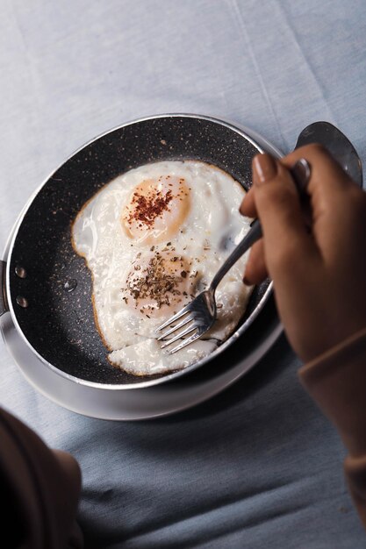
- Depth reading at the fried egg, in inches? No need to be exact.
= 26
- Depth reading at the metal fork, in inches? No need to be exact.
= 24
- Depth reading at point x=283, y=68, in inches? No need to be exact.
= 27
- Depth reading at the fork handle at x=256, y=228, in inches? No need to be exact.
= 20
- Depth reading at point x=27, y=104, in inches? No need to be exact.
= 30
